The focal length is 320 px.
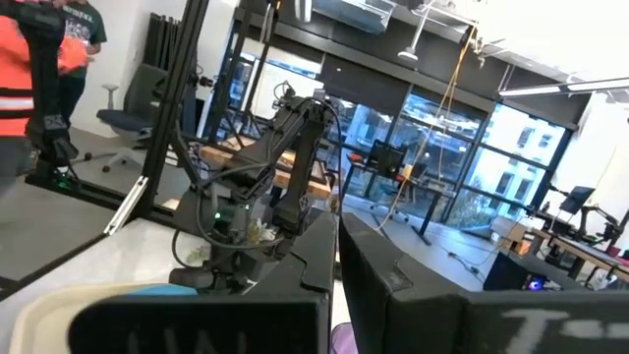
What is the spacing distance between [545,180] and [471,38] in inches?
96.26

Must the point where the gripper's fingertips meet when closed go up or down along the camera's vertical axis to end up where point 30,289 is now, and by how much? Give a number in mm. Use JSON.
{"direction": "down", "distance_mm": 152}

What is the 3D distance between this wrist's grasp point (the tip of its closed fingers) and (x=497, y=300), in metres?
0.07

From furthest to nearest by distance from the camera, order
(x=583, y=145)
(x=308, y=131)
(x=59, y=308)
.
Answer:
(x=583, y=145), (x=308, y=131), (x=59, y=308)

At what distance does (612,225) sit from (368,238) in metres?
4.65

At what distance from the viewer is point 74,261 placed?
56.4cm

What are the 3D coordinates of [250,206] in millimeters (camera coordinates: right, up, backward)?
(-99, -47, -507)

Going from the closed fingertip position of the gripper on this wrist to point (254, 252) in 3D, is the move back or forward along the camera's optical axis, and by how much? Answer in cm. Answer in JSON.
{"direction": "forward", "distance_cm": 38.4}

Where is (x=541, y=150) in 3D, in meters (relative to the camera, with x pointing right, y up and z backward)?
(3.436, 0.379, -4.759)

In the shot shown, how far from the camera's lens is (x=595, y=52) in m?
3.59

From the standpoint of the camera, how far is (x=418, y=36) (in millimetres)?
4322

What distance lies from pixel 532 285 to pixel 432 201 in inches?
72.25

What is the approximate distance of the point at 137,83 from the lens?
3.45 metres

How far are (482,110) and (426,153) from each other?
100.2cm

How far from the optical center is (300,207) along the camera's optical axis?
2.532 feet

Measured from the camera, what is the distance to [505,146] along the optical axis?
476.5cm

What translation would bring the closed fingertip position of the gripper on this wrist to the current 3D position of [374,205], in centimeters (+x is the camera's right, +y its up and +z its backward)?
(91.4, -41.0, -464.5)

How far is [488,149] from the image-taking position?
475.9 cm

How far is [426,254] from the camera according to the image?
158.11 inches

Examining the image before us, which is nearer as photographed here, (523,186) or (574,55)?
(574,55)

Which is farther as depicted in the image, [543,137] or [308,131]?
[543,137]

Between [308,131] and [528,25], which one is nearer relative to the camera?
[308,131]

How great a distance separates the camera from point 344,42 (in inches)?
173.41

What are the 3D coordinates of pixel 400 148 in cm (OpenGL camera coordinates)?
(122.3, 37.8, -445.3)

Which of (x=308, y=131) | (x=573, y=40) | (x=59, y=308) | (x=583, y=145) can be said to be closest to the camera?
(x=59, y=308)

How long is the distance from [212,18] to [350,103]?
2.08m

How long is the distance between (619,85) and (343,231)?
4.83 meters
